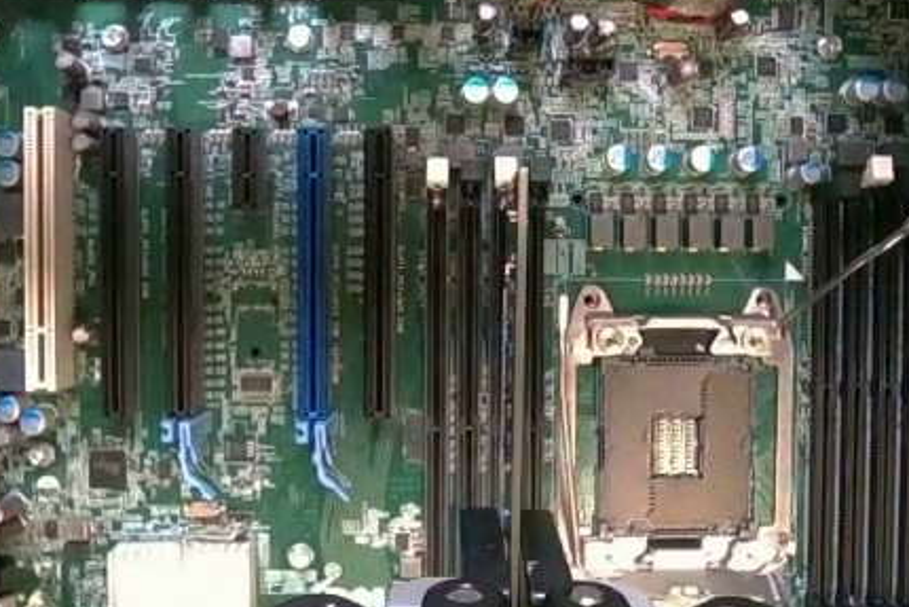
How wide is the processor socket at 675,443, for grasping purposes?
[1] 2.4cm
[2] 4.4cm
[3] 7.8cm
3
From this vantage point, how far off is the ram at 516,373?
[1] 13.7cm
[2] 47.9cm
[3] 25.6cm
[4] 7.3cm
3
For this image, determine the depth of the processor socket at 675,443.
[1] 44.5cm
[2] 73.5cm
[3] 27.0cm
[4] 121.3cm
3
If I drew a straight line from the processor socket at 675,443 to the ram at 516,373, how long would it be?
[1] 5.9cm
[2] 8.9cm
1
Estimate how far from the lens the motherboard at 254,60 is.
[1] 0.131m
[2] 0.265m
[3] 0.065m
2
